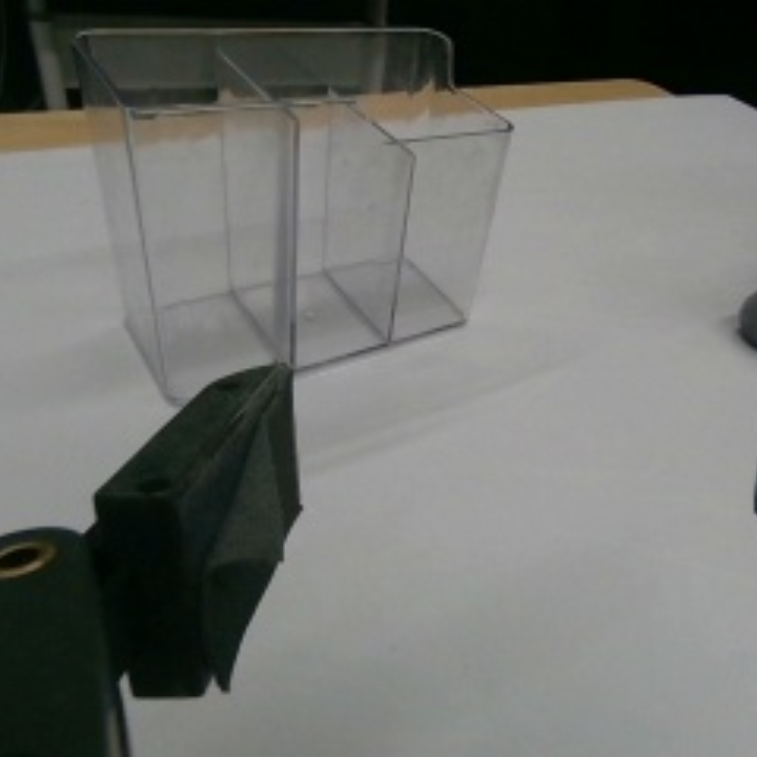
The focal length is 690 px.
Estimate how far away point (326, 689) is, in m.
0.17
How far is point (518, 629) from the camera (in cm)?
19.0
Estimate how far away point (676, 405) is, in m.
0.28
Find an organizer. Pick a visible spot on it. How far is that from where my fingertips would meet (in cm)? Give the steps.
Where the fingertips would meet: pixel (519, 424), depth ≈ 11.4 cm
Organizer: pixel (301, 156), depth ≈ 19.6 cm
Ahead = object depth − fingertip depth = 19.6 − 11.4 = 8.2 cm
Right of the fingertips ≈ -5.5 cm
Down from the fingertips ≈ -7.1 cm
Total distance = √(ahead² + right² + down²) = √(8.2² + (-5.5)² + (-7.1)²) = 12.2 cm
